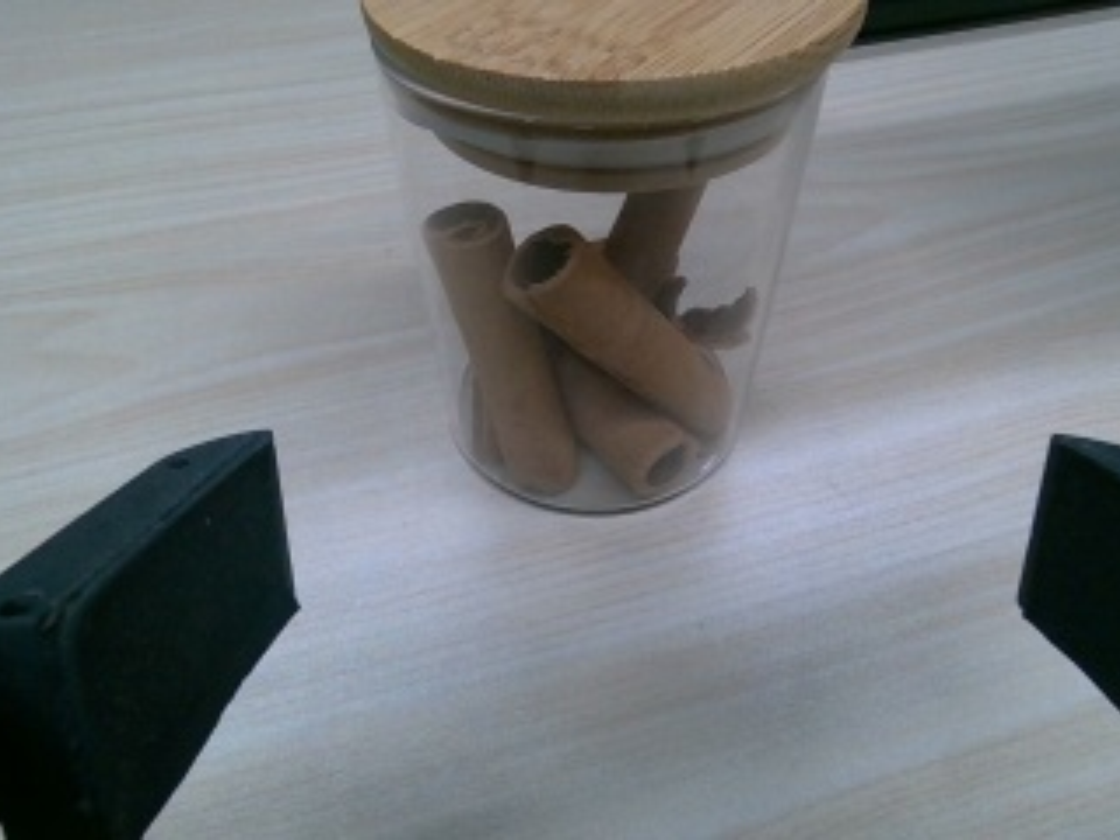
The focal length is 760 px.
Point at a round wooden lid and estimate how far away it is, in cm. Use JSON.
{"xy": [638, 64], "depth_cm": 8.4}
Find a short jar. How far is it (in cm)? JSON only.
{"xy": [603, 120], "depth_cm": 8.6}
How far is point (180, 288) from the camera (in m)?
0.198
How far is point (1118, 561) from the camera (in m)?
0.078
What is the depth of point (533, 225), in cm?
10.0
